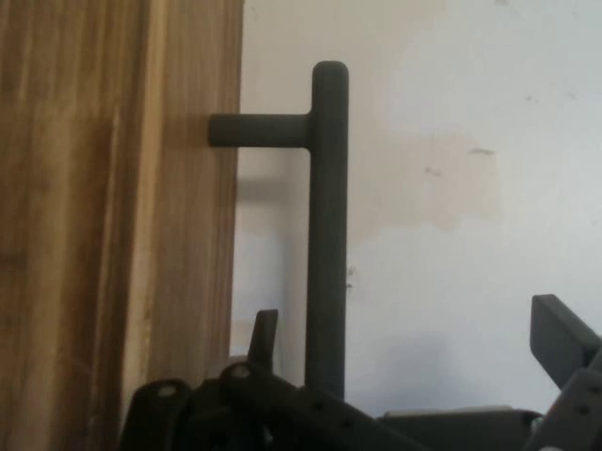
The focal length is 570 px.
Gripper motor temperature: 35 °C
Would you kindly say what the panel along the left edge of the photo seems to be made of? Wood, by its look
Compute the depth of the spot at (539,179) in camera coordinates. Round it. The depth is 27 cm.
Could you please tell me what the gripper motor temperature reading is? The gripper motor temperature reads 35 °C.
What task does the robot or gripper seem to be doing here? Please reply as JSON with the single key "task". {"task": "reaching for a bar handle, perhaps to open or close what it is attached to"}
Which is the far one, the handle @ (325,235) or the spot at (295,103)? The spot at (295,103), I'd say.
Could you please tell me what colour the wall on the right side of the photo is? The wall is mostly white or off-white, with some beige patches.
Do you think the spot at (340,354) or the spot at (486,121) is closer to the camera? Going with the spot at (340,354).
